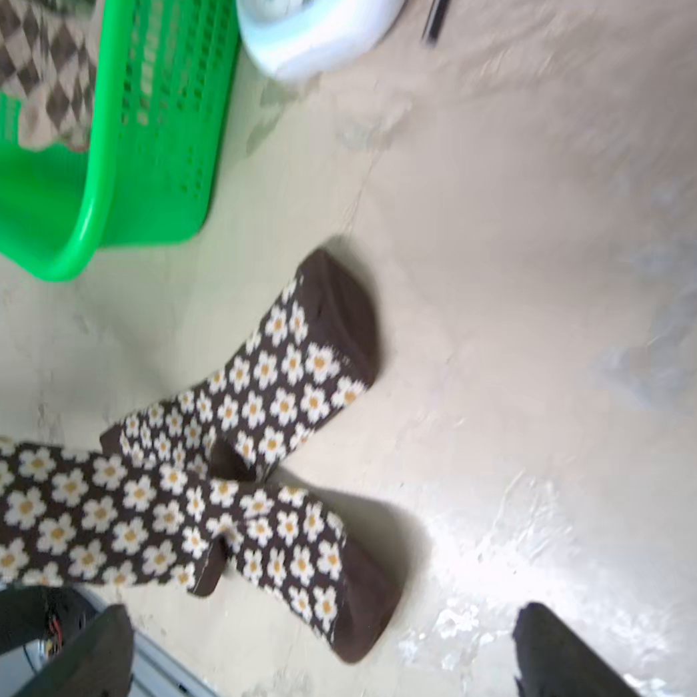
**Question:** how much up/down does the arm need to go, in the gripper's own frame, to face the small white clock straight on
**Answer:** 133 mm up

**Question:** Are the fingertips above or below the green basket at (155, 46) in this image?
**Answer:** below

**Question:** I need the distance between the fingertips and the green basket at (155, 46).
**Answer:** 277 mm

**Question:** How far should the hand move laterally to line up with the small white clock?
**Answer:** 8 mm left

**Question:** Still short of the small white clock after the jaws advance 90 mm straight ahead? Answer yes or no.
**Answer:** yes

